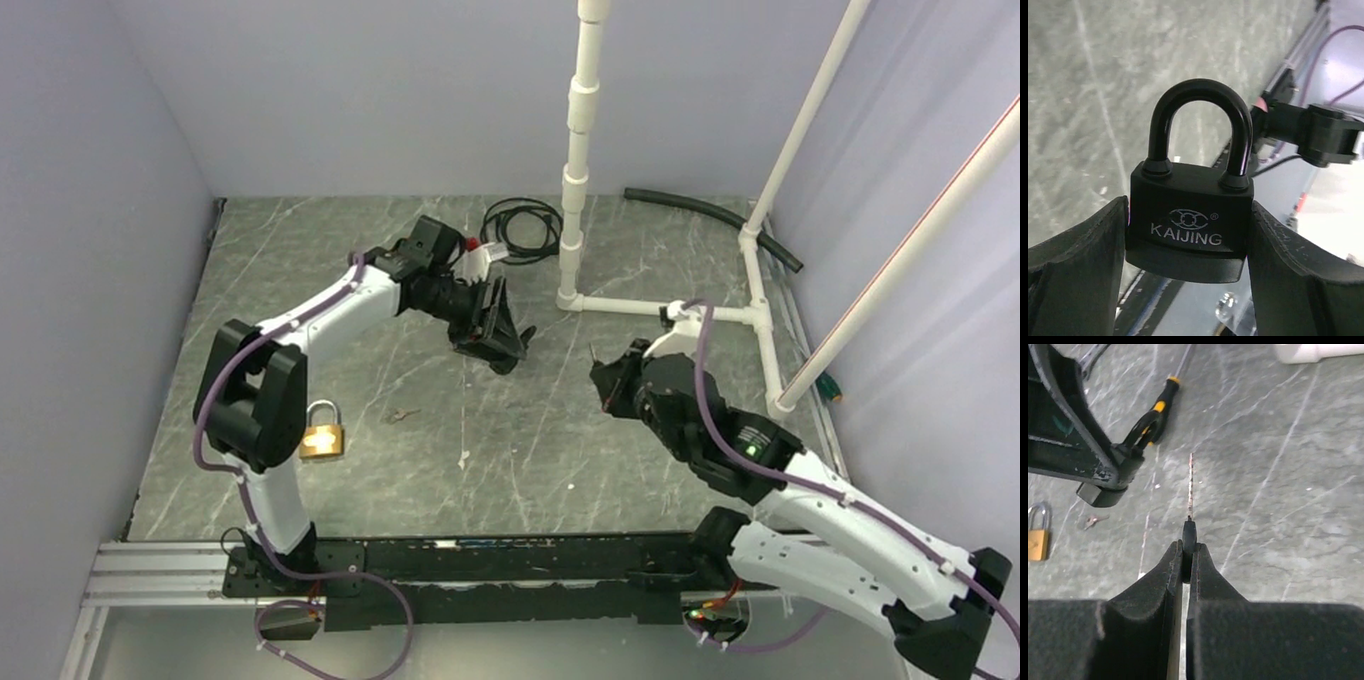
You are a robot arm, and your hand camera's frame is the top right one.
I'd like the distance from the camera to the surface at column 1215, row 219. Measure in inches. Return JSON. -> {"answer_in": 4.9}
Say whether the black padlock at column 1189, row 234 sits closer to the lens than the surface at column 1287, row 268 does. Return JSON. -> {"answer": false}
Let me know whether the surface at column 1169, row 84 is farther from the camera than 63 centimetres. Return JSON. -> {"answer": false}
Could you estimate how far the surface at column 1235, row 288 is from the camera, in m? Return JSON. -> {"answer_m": 0.707}
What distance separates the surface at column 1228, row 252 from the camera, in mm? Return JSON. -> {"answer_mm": 131}
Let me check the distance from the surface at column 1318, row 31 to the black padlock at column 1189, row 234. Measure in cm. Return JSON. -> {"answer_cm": 63.1}
